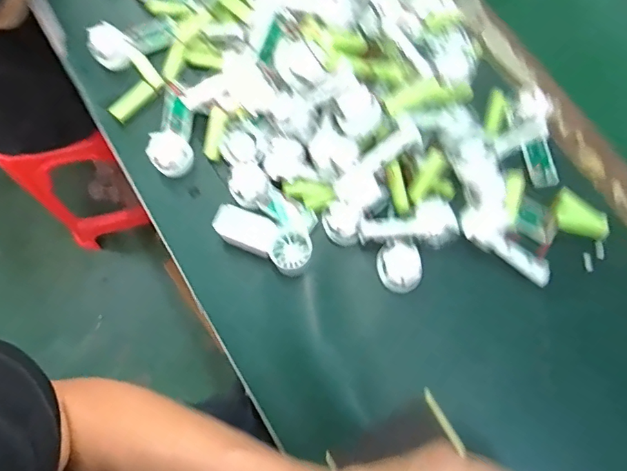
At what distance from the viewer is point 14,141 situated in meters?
0.78

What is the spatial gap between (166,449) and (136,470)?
25 mm

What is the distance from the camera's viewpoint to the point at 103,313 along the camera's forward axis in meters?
1.28

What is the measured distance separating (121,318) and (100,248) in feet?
0.64

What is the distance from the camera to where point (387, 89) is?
0.44 meters

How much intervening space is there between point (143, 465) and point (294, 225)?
0.24 m

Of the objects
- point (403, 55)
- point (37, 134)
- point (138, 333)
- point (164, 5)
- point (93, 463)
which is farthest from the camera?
point (138, 333)

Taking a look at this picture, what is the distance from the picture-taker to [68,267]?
1.30 meters

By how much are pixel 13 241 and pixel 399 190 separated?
1.28 meters

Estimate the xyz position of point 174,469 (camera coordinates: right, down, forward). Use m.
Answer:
(-0.099, 0.168, 0.344)

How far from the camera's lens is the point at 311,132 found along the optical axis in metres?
0.46

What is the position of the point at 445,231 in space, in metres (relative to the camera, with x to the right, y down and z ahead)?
(0.124, -0.004, 0.450)

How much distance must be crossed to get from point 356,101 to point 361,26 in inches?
2.80

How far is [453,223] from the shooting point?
0.45 m

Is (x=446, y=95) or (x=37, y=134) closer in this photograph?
(x=446, y=95)

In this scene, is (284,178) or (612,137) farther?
(612,137)

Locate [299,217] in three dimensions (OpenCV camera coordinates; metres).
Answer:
(-0.014, -0.018, 0.485)

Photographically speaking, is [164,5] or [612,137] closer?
[164,5]

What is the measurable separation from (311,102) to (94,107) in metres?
0.26

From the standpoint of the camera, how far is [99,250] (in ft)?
4.21

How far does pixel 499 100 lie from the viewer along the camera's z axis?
1.653 feet

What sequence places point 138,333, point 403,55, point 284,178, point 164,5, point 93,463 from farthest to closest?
point 138,333, point 164,5, point 284,178, point 403,55, point 93,463

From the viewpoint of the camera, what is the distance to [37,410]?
30.5cm
